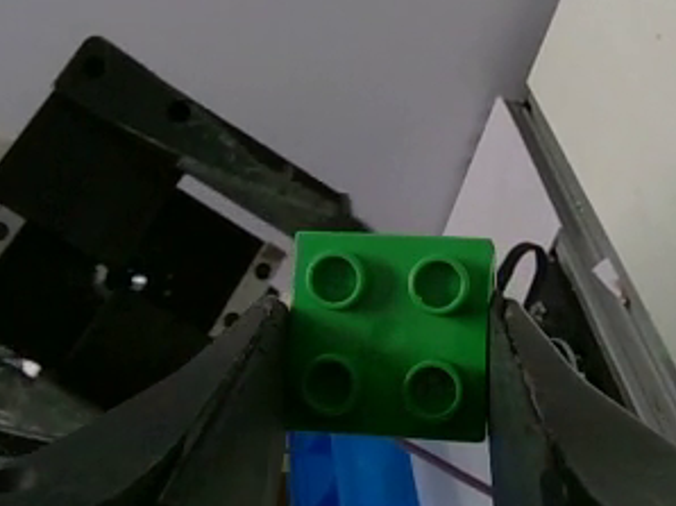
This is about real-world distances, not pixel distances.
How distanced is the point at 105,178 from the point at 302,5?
0.496 metres

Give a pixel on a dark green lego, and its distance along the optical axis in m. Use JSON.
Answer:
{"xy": [395, 327], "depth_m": 0.136}

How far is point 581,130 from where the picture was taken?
676mm

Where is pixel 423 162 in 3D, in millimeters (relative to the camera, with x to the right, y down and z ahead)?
(86, -91, 878)

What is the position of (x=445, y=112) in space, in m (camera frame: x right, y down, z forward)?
(0.104, -0.135, 0.840)

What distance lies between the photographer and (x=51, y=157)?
0.953 feet

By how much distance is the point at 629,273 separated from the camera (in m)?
0.597

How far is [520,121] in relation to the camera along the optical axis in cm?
79.0

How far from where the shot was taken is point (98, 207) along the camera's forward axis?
29.4 centimetres

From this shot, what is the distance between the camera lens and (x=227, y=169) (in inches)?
10.35

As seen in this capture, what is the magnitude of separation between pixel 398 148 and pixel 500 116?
0.105 metres

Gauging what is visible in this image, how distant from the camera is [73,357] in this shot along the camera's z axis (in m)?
0.294

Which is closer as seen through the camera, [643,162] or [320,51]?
[643,162]

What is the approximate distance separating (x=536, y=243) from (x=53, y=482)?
679 millimetres

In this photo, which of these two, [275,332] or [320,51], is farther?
[320,51]

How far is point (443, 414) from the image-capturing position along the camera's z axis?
0.437 ft

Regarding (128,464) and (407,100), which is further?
(407,100)

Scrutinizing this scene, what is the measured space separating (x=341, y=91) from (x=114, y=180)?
538mm
